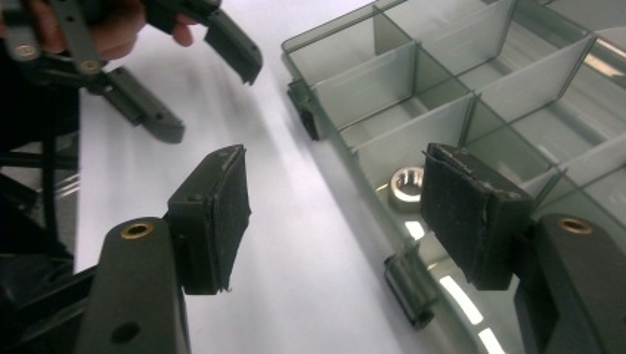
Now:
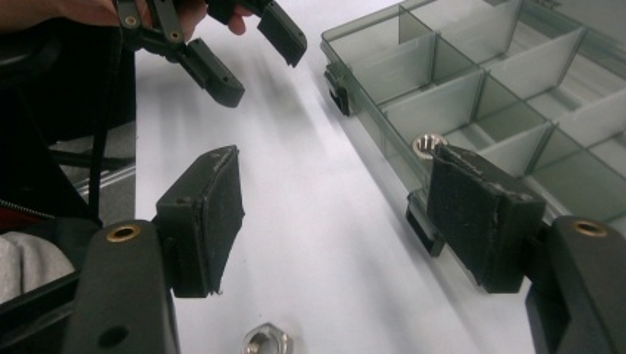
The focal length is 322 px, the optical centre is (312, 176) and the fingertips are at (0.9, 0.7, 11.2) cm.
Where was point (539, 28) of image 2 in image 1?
[534, 29]
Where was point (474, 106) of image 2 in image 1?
[463, 131]
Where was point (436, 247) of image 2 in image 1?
[422, 321]
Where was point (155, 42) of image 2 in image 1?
[65, 74]
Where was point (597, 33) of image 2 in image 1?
[607, 42]
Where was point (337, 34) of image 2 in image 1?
[300, 43]
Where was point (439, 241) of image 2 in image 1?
[426, 316]
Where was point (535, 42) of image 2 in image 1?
[529, 43]
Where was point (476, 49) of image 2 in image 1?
[464, 55]
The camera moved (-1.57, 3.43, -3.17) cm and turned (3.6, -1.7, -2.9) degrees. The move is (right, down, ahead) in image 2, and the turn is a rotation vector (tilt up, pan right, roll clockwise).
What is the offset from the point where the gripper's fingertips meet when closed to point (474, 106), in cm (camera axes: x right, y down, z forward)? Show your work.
Match in image 1: (463, 131)
Lens distortion: small
With the camera's turn undone = (463, 131) rotated by (-3.6, 1.7, 2.9) degrees = (475, 159)
Disparity in y = 159 - 106 = 53 px
Pixels from centre = 159 - 176 = -17 px
Depth = (focal length × move down - pixels from centre × move ahead) / disparity = (322 × 3.43 - (-17) × (-3.17)) / 53 = (1104.46 - 53.89) / 53 = 1050.57 / 53 = 19.8 cm
Right of the camera = (x - centre x) × depth / focal length = (474 - 312) × 19.8 / 322 = 10.0 cm
Down from the camera = (y - centre y) × depth / focal length = (106 - 176) × 19.8 / 322 = -4.3 cm
From the fingertips = (right, down, depth) - fingertips = (10.0, -4.3, 19.8) - (0.9, 0.7, 11.2) = (9.1, -5.0, 8.6) cm
Would closing now pinch that exact spot? no
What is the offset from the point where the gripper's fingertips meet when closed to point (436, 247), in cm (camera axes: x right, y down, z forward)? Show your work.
Match in image 1: (422, 321)
Lens distortion: small
With the camera's turn undone = (422, 321) rotated by (-3.6, 1.7, 2.9) degrees = (428, 354)
Disparity in y = 354 - 247 = 107 px
Pixels from centre = 354 - 176 = 178 px
Depth = (focal length × move down - pixels from centre × move ahead) / disparity = (322 × 3.43 - 178 × (-3.17)) / 107 = (1104.46 - (-564.26)) / 107 = 1668.72 / 107 = 15.6 cm
Right of the camera = (x - centre x) × depth / focal length = (436 - 312) × 15.6 / 322 = 6.0 cm
Down from the camera = (y - centre y) × depth / focal length = (247 - 176) × 15.6 / 322 = 3.4 cm
From the fingertips = (right, down, depth) - fingertips = (6.0, 3.4, 15.6) - (0.9, 0.7, 11.2) = (5.1, 2.7, 4.4) cm
Would closing now pinch that exact spot? no
